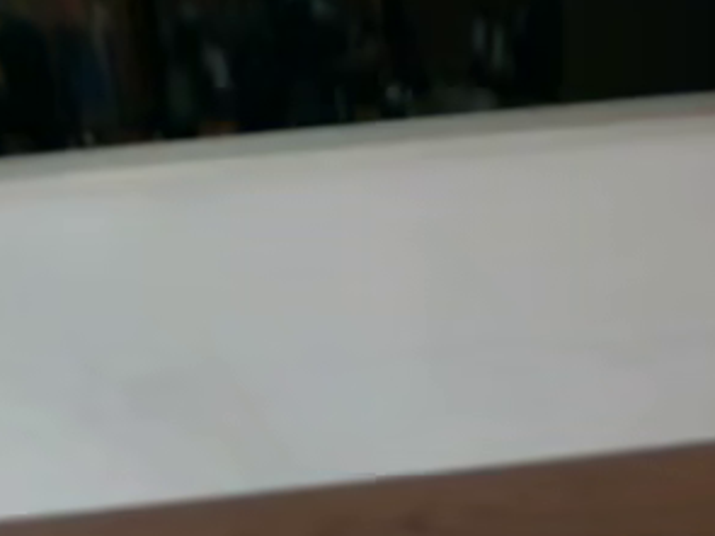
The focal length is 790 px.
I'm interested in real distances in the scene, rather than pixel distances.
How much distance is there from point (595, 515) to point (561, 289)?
0.742ft

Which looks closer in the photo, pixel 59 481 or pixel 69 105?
pixel 69 105

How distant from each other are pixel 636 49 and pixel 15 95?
59.5cm

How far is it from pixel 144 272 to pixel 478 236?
332mm

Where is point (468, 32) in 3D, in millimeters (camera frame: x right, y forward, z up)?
(107, 752, 223)

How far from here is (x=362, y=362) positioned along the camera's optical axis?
2.683 feet

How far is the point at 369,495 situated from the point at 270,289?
0.25 metres

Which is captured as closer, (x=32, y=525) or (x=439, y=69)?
(x=439, y=69)

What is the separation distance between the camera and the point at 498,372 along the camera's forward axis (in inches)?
32.54

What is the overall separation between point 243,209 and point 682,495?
52.1cm

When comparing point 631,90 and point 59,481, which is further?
point 59,481

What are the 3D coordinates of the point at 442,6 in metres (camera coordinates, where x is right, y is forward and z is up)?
(0.080, 0.742, 0.245)

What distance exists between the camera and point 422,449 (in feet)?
2.80

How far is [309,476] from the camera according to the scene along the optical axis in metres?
0.86

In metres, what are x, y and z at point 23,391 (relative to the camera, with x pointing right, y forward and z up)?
(-0.345, 0.814, -0.128)

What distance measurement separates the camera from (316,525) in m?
0.80

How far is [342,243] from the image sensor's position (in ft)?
2.55

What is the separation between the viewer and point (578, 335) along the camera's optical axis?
32.20 inches

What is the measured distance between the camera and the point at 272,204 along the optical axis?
761 mm

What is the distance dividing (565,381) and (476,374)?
98 mm

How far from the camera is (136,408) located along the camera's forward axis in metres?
0.82
